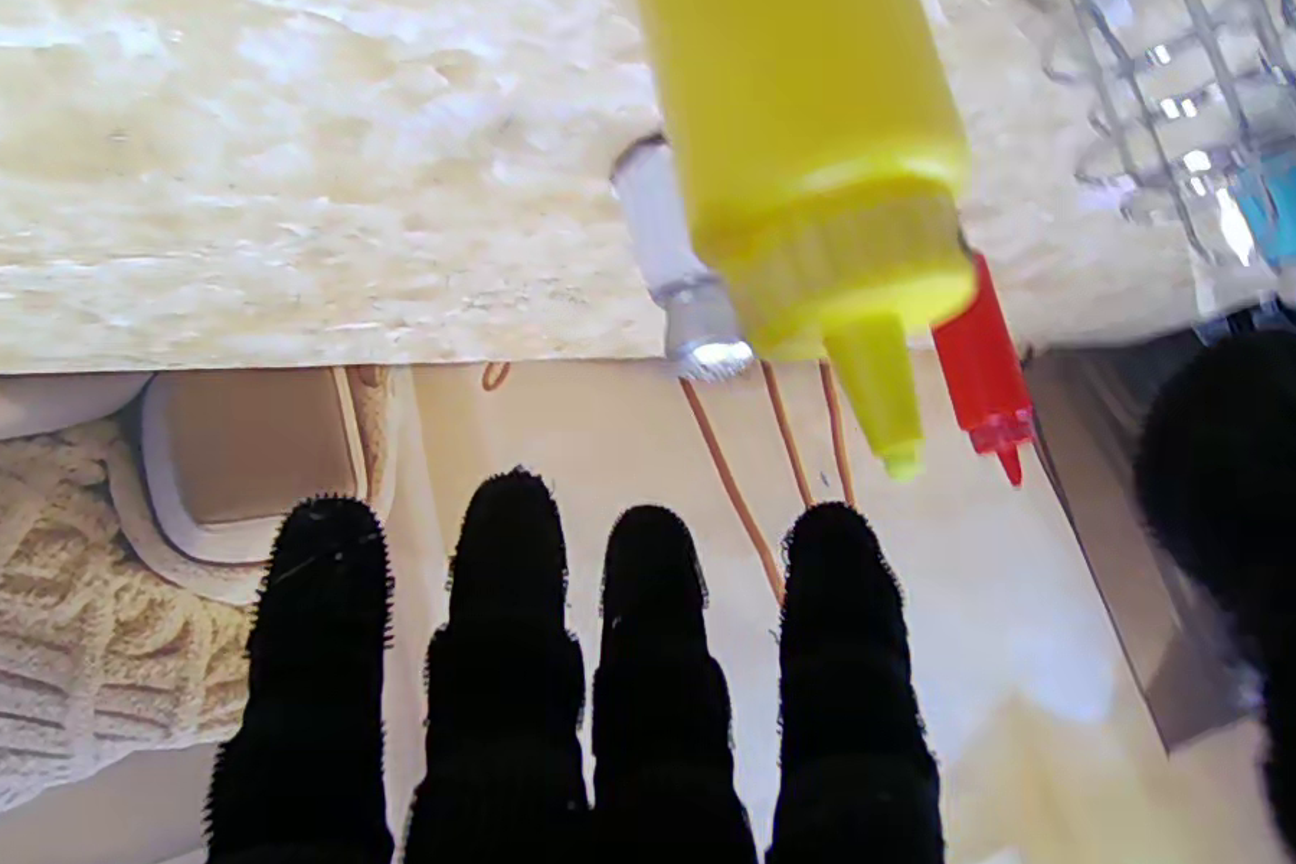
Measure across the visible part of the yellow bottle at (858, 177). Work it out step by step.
True size ≈ 4.3 cm
Endpoints: (689, 215), (969, 153)
Size in the image = sqrt((969 - 689)^2 + (215 - 153)^2) = 287 px
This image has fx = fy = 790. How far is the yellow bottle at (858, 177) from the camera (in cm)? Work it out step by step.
Distance from the camera = focal length * true size / size in the image = 790 * 4.3 / 287 = 11.8 cm
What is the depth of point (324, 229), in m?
0.318
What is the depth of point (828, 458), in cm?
70.1
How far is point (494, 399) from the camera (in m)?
0.523
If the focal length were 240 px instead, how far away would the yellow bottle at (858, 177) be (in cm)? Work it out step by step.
Distance from the camera = focal length * true size / size in the image = 240 * 4.3 / 287 = 3.6 cm
